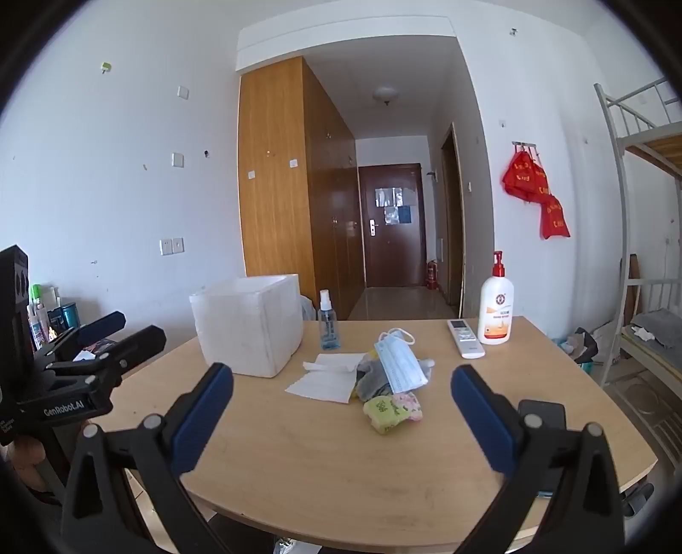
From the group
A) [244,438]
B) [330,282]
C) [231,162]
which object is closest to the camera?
[244,438]

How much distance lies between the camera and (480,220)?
173.0cm

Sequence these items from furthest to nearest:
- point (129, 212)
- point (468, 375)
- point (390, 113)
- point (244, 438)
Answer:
1. point (390, 113)
2. point (129, 212)
3. point (244, 438)
4. point (468, 375)

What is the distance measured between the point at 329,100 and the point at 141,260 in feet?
8.098

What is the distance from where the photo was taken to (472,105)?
1.367m

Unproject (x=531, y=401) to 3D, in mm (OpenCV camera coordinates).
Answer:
(268, 158, 273)

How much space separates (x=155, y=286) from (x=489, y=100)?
7.800 feet

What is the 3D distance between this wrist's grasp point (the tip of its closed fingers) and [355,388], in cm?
27.5

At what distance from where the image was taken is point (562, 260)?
4.468 feet

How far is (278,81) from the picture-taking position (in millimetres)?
1577

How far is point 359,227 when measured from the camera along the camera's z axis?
403.6 centimetres

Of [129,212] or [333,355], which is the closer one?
[333,355]

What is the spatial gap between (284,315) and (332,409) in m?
0.214

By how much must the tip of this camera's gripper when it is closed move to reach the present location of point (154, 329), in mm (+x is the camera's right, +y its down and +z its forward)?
(-121, -11, 6)

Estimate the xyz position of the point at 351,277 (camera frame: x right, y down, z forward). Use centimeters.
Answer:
(11.7, -16.0, 324.7)

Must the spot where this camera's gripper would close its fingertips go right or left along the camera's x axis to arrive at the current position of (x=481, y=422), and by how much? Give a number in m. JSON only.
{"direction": "right", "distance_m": 0.049}

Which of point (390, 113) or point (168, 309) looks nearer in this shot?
point (168, 309)

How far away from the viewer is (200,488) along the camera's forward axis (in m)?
0.197

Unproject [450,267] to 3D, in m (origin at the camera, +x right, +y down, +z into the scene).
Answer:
(1.314, -0.275, 2.964)

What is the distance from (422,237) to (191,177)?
3.497 metres

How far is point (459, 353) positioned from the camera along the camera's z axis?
47.7cm

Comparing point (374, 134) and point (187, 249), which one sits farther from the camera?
point (374, 134)

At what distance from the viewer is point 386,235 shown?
413.4 cm

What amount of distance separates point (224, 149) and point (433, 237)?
3.341m

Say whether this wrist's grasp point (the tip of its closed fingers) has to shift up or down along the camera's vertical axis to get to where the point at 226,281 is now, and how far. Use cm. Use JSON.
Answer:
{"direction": "up", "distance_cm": 5.6}

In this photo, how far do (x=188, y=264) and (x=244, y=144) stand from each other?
110.0 centimetres

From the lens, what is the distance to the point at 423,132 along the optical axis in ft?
11.407
